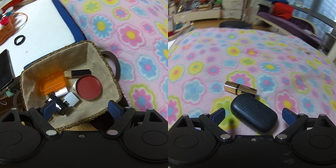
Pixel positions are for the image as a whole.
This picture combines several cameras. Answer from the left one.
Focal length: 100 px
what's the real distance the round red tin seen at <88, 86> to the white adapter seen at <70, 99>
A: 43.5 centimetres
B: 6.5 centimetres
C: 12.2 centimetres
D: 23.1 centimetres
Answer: B: 6.5 centimetres
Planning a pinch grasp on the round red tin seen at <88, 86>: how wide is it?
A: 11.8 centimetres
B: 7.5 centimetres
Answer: B: 7.5 centimetres
